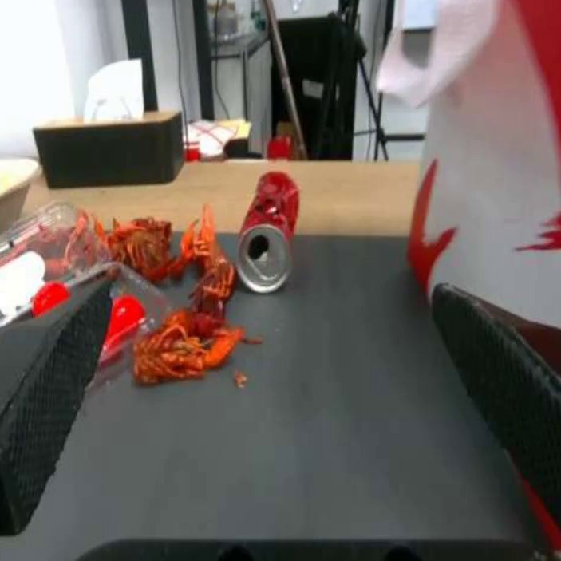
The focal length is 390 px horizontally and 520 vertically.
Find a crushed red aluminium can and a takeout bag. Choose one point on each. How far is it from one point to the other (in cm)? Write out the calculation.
Crushed red aluminium can: pixel (264, 260), depth ≈ 38.5 cm
Takeout bag: pixel (516, 216), depth ≈ 19.8 cm
Difference across the image ≈ 11.9 cm
Depth difference = 38.5 − 19.8 = 18.7 cm
Straight-line distance = √(difference across the image² + depth difference²) = √(11.9² + 18.7²) = 22.2 cm
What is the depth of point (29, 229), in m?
0.424
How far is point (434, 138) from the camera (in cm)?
31.0
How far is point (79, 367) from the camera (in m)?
0.100
